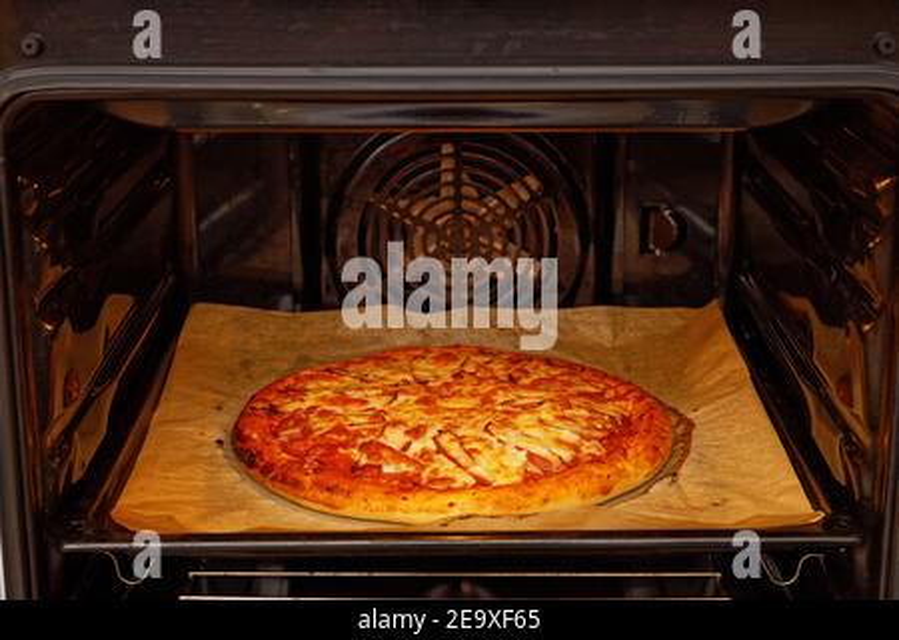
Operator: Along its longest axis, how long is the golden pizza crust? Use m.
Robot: 0.29
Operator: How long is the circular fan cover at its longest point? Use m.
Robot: 0.18
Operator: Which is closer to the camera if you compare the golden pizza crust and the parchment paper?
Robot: golden pizza crust
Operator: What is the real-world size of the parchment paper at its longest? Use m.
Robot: 0.42
